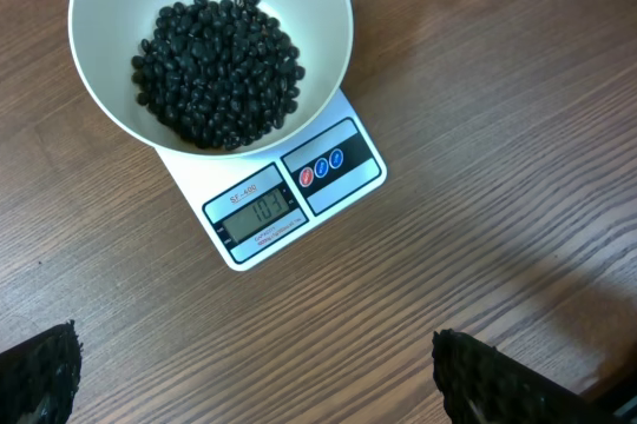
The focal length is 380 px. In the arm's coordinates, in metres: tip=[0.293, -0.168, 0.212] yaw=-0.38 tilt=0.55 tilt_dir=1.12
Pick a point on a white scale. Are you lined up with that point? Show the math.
White scale: pixel (263, 196)
Where the gripper would land: (252, 278)
Offset right in the image ≈ 0.008 m
Offset up in the image ≈ 0.067 m
Image right, in the arm's axes = (cos(yaw), sin(yaw)) = (cos(-0.38), sin(-0.38)) = (0.929, -0.371)
Image up, in the arm's axes = (-sin(yaw), cos(yaw)) = (0.371, 0.929)
Move = offset right × image right + offset up × image up = 0.008 × (0.929, -0.371) + 0.067 × (0.371, 0.929) = (0.032, 0.059) m
New position = tip + move = (0.293, -0.168) + (0.032, 0.059) = (0.325, -0.109) m
Length of the move = √(0.032² + 0.059²) = 0.067 m
Lined up (within 0.02 m)? 0.067 ≥ 0.02, so no
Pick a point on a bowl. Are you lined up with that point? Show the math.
Bowl: pixel (112, 24)
Where the gripper would land: (252, 278)
Offset right in the image ≈ -0.097 m
Offset up in the image ≈ 0.175 m
Image right, in the arm's axes = (cos(yaw), sin(yaw)) = (cos(-0.38), sin(-0.38)) = (0.929, -0.371)
Image up, in the arm's axes = (-sin(yaw), cos(yaw)) = (0.371, 0.929)
Move = offset right × image right + offset up × image up = -0.097 × (0.929, -0.371) + 0.175 × (0.371, 0.929) = (-0.025, 0.199) m
New position = tip + move = (0.293, -0.168) + (-0.025, 0.199) = (0.268, 0.031) m
Length of the move = √((-0.025)² + 0.199²) = 0.201 m
Lined up (within 0.02 m)? 0.201 ≥ 0.02, so no
